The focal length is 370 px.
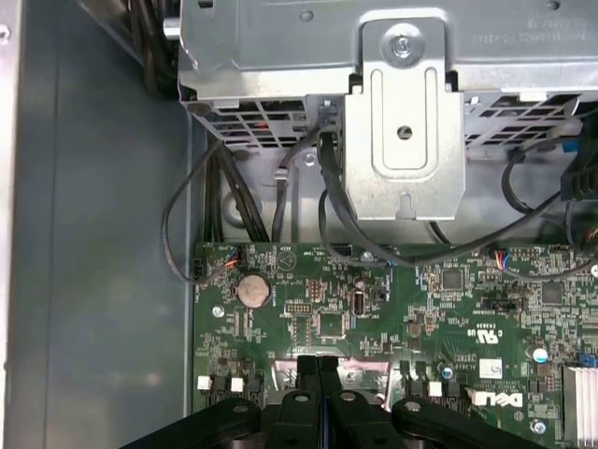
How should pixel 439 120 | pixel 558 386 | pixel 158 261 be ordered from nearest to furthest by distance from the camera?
pixel 439 120, pixel 158 261, pixel 558 386

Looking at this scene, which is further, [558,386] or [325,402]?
[558,386]

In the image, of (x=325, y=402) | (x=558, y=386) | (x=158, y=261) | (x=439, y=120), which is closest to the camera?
(x=325, y=402)

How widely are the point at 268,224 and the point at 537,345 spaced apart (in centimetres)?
18.3

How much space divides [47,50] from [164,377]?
0.542 ft

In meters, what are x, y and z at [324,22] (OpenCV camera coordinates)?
(0.012, -0.088, 0.157)

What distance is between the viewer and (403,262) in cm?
20.7

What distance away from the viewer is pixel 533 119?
0.608ft

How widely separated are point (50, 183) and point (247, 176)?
0.15 m

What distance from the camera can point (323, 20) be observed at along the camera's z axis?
0.515 feet

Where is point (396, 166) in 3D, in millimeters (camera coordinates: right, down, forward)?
(41, -25, 151)

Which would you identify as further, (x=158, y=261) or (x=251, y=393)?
(x=251, y=393)

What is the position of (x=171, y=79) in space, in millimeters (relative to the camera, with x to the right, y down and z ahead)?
(-60, -71, 176)

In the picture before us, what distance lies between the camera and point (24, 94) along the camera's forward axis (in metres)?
0.11

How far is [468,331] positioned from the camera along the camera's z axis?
0.22 metres

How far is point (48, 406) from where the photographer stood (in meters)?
0.11

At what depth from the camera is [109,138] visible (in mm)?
151

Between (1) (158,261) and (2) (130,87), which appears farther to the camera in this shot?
(1) (158,261)

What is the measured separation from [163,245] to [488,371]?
0.20 meters

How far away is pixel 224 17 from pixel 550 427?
0.28 metres

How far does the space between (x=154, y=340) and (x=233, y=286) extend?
5.7 cm

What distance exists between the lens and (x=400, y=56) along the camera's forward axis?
153 millimetres

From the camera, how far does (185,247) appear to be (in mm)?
232
